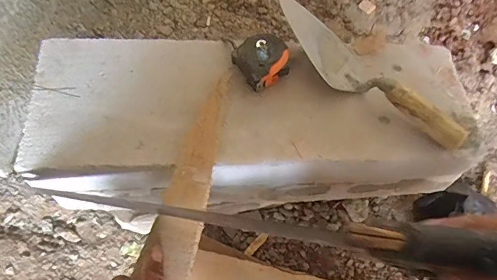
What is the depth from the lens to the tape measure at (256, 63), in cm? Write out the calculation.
Edges: (242, 74), (284, 43)
True span across the line of sight ≈ 7.1 cm
Span in the image = sqrt((284 - 242)^2 + (74 - 43)^2) = 52 px
Focal length ≈ 400 px
Distance = focal length * true span / span in the image = 400 * 7.1 / 52 = 54.6 cm
